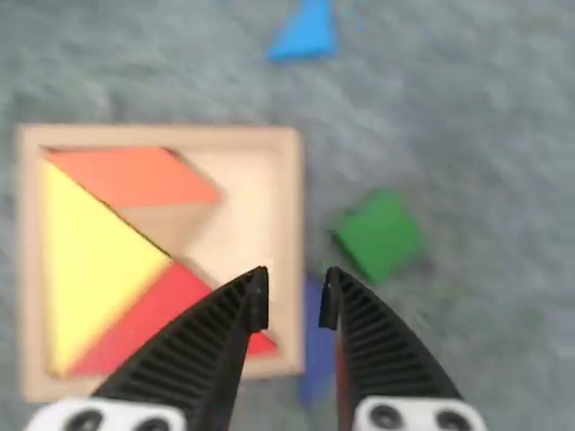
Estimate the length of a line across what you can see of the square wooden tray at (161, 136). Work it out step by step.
Actual span ≈ 13.1 cm
Edge pixels: (20, 263), (303, 259)
Span in the image = sqrt((303 - 20)^2 + (263 - 259)^2) = 283 px
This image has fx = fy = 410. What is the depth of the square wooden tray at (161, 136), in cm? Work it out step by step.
Depth = focal length * actual span / span in the image = 410 * 13.1 / 283 = 19.0 cm
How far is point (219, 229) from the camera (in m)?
0.204
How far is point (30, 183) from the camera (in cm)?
18.5
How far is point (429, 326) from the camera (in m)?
0.233
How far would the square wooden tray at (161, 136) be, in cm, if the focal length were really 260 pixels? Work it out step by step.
Depth = focal length * actual span / span in the image = 260 * 13.1 / 283 = 12.0 cm
